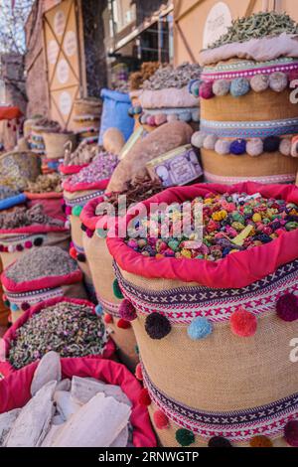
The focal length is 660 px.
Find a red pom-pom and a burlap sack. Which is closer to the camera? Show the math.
Red pom-pom: pixel (243, 323), depth ≈ 139.1 cm
Burlap sack: pixel (106, 285), depth ≈ 198.1 cm
Comparison: 139.1 < 198.1
Closer to the camera: red pom-pom
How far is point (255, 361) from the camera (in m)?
1.450
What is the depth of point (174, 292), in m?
1.431
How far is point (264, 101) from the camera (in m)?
1.917
